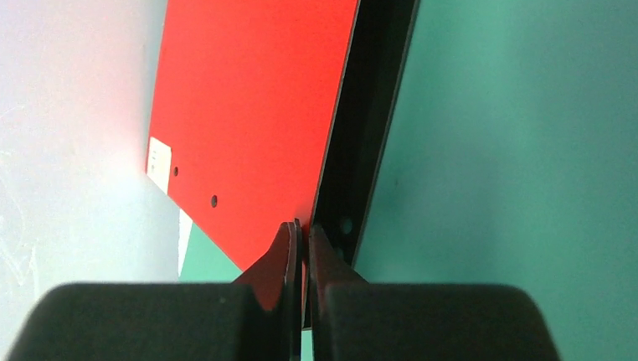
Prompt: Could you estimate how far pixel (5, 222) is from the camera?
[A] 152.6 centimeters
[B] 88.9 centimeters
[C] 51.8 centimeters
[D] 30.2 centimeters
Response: [D]

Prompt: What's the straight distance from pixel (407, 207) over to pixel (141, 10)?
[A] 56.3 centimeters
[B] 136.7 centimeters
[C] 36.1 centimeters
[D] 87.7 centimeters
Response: [C]

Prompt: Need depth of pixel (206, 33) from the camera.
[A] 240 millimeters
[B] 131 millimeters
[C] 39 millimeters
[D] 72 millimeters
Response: [A]

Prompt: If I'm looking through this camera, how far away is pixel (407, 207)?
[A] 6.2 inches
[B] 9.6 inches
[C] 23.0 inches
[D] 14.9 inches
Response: [A]

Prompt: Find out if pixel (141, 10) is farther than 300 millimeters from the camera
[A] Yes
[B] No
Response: [A]

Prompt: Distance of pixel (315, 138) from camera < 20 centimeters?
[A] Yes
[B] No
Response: [A]

